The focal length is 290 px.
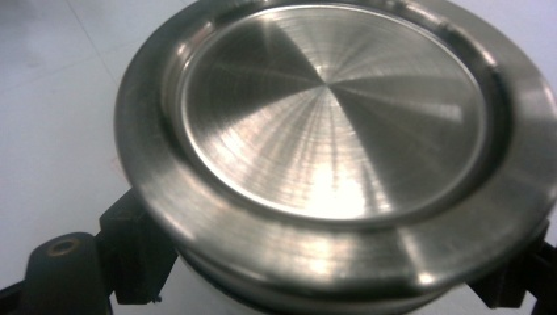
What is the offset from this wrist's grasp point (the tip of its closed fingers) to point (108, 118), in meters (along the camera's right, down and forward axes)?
(-0.124, -0.033, 0.081)

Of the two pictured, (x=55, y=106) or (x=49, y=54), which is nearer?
(x=55, y=106)

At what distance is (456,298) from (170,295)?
12.8 cm

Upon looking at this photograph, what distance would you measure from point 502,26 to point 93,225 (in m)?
0.328

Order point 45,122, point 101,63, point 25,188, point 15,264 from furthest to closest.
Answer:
point 101,63
point 45,122
point 25,188
point 15,264

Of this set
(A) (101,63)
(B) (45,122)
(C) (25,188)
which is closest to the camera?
(C) (25,188)

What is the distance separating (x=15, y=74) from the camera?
0.730ft

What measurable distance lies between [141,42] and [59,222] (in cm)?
16.1

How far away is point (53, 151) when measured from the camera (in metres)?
0.179

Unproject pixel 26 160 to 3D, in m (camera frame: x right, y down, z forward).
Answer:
(-0.156, 0.002, 0.176)

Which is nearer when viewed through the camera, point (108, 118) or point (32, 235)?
point (32, 235)

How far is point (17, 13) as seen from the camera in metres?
0.272

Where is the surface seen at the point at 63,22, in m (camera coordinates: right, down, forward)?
(-0.198, -0.124, 0.262)

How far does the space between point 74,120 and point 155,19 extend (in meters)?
0.126

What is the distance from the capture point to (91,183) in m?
0.165

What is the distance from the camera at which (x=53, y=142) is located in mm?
183

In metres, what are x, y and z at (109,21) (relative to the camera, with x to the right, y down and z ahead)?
(-0.155, -0.125, 0.261)

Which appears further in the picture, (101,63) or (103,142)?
(101,63)

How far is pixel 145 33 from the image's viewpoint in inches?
9.81

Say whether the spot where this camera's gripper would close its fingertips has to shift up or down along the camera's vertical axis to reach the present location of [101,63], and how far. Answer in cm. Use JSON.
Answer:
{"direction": "up", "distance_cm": 8.2}

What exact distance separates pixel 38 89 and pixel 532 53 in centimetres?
37.2

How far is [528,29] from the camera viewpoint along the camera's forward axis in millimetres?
231

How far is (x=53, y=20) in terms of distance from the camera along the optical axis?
266mm

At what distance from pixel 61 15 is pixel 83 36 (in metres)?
0.049

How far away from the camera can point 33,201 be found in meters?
0.160

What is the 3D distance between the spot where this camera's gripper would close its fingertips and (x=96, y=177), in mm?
128
